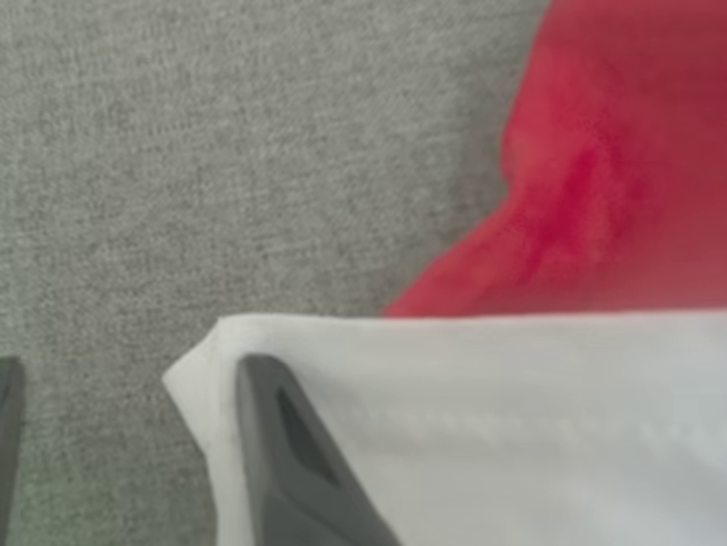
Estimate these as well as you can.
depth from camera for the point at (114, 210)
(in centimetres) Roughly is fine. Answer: Around 11 centimetres.
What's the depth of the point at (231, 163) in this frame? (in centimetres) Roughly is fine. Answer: Around 12 centimetres.
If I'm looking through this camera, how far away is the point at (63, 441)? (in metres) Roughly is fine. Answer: Around 0.10 metres.
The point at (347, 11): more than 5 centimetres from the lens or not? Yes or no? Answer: Yes.
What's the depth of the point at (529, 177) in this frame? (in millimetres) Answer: Around 120 millimetres.
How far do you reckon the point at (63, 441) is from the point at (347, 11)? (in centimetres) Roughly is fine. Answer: Around 8 centimetres.
